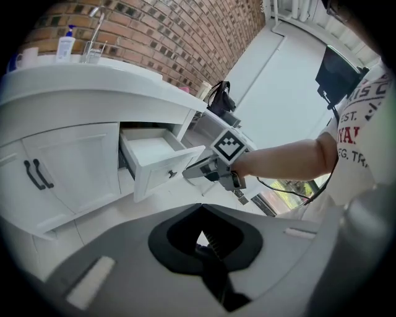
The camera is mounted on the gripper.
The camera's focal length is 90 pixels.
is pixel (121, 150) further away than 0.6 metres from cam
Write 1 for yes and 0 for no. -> 0
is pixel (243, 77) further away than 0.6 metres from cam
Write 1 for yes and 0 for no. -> 1
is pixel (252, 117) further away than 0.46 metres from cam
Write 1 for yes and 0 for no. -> 1
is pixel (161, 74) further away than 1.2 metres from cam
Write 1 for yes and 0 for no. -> 0
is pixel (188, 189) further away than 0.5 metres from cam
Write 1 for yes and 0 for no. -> 1
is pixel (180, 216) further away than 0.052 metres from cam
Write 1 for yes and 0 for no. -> 1
